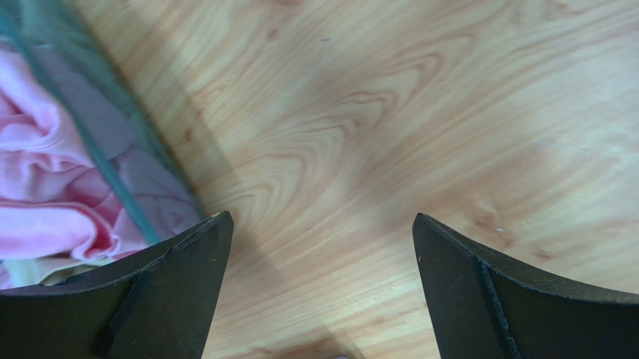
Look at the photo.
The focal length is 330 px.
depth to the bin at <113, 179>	6.5 inches
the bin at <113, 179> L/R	Left
